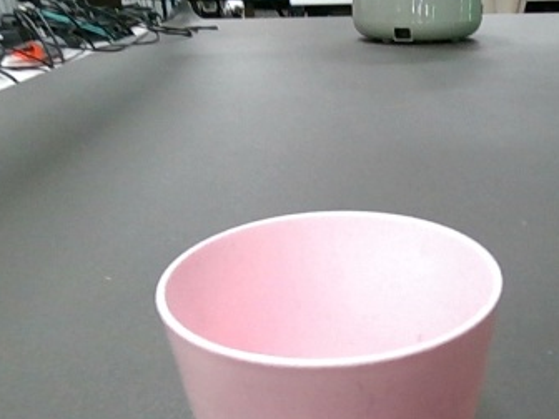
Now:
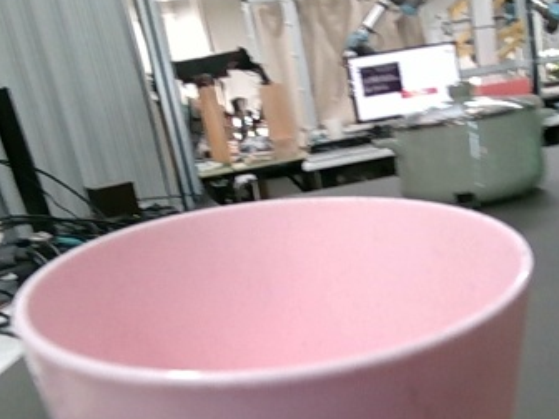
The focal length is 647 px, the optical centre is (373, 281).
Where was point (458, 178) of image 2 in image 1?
[400, 15]
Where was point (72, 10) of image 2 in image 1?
out of view
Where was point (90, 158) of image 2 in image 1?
out of view
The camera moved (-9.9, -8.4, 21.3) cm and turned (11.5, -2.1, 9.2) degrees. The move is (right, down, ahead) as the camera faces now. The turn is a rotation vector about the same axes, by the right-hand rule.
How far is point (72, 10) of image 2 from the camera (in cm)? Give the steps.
Same point in image 1: out of view, so can't triangulate
Depth by eye ~ 250.7 cm
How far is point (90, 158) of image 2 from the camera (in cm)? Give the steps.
Same point in image 1: out of view, so can't triangulate
Depth by eye ~ 264.6 cm
